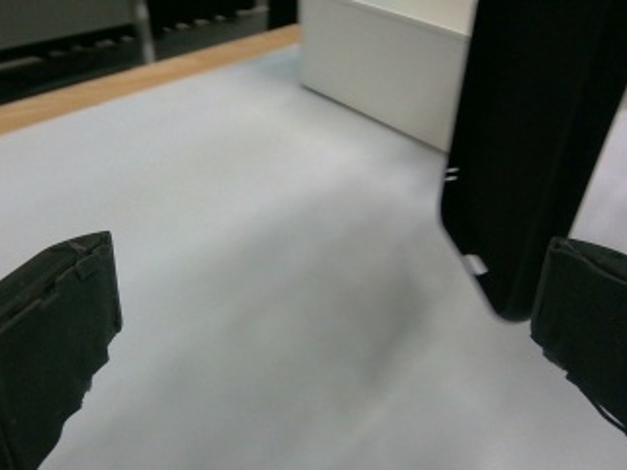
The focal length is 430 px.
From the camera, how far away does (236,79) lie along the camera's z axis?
1.446 ft

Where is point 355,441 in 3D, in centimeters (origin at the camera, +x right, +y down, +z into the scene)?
(1.8, 8.9, 18.5)

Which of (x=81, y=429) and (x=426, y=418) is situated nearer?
(x=81, y=429)

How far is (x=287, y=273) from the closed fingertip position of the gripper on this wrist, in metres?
0.139

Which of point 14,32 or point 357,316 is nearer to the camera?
point 357,316

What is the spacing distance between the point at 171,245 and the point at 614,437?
246 mm

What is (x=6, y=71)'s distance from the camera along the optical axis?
175.1 cm

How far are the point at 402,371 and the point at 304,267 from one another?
8.1 cm

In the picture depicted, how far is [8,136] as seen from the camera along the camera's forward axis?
0.331 meters

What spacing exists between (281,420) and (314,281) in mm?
84

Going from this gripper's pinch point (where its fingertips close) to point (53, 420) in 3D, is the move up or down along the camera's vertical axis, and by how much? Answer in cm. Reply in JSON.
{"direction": "down", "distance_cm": 2.2}

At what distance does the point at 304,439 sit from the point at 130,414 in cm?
7.7

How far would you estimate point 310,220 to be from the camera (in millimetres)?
288

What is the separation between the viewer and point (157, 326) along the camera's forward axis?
0.216 meters

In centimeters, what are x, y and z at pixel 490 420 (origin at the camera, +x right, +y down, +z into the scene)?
(8.1, 8.5, 19.9)

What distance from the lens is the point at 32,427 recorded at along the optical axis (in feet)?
0.198

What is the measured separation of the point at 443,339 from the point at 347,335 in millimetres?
51

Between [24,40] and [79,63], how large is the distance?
48.9 centimetres

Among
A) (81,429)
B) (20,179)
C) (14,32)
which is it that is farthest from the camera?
(14,32)

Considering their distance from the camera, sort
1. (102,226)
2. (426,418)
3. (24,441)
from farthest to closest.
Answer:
(102,226)
(426,418)
(24,441)

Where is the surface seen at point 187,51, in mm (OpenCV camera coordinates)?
(-637, -922, 2097)

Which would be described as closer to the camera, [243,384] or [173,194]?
[243,384]

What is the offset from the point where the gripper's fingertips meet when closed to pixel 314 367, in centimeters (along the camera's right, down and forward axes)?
(-0.2, 5.7, 9.4)

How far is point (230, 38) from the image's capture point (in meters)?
2.275

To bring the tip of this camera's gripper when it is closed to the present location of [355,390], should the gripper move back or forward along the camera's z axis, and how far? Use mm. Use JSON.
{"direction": "forward", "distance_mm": 88}

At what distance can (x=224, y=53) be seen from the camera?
0.534 metres

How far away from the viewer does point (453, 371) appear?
0.215 m
